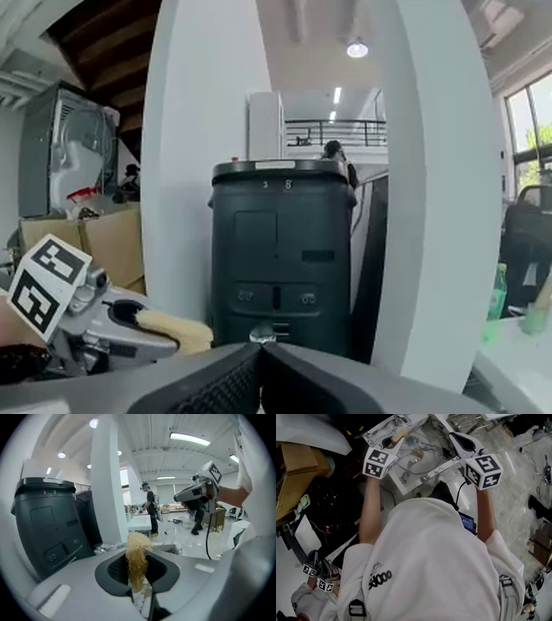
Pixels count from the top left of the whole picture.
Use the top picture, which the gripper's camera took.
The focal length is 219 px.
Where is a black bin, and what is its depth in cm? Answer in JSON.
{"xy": [284, 252], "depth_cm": 77.0}
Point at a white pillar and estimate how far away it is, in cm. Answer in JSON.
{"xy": [430, 167], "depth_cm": 37.6}
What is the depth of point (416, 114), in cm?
38.4
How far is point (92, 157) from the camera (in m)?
1.224
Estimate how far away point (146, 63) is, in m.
1.428
